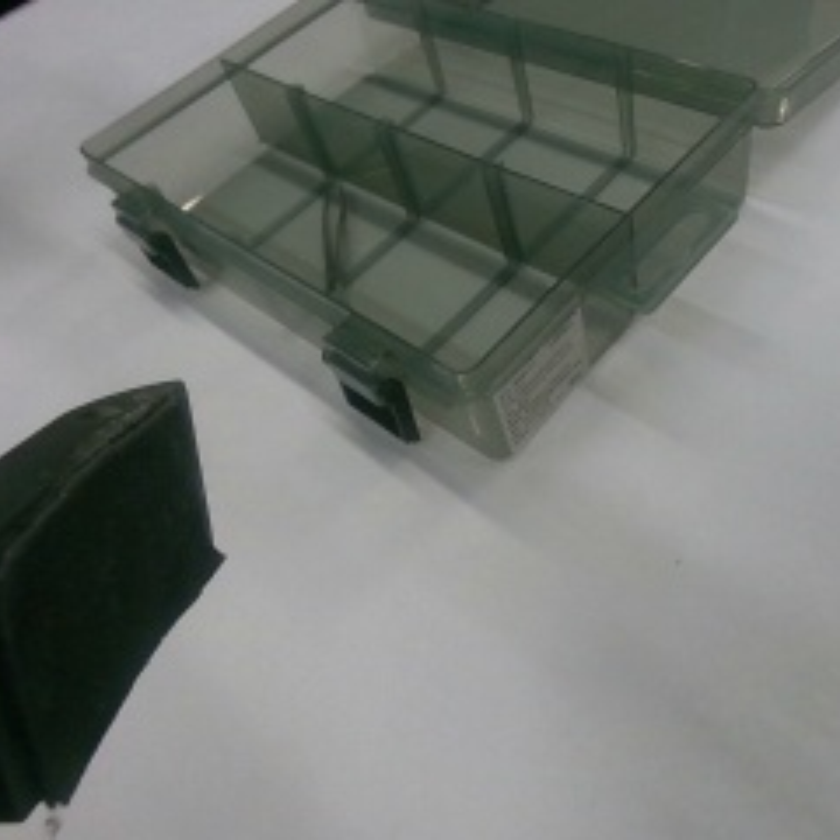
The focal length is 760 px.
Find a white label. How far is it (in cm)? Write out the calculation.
Position in the image: (558, 365)
Endpoints: (506, 425), (584, 335)
Apparent size = sqrt((584 - 506)^2 + (425 - 335)^2) = 119 px
Real size: about 3.3 cm
Depth = focal length * real size / apparent size = 760 * 3.3 / 119 = 21.1 cm
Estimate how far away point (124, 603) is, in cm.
7.0
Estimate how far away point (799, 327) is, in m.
0.218
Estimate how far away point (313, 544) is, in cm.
20.4
